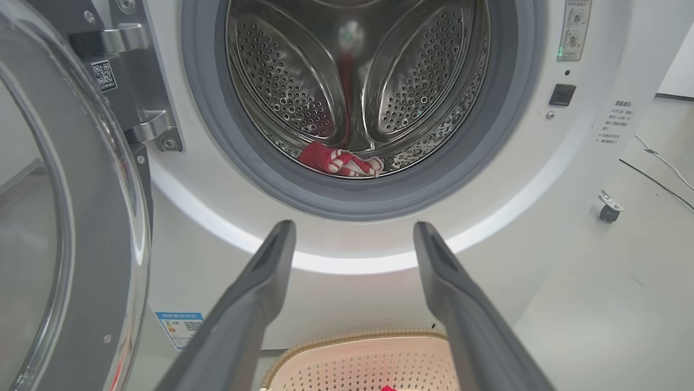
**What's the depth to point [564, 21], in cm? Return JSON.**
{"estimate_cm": 23.3}

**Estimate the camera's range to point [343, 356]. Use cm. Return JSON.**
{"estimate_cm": 40.1}

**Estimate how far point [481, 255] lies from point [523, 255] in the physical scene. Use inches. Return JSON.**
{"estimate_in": 2.3}

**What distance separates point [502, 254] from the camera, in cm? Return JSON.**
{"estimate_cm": 37.1}

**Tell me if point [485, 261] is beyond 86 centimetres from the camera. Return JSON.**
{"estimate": false}

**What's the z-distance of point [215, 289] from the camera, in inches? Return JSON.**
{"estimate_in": 15.4}

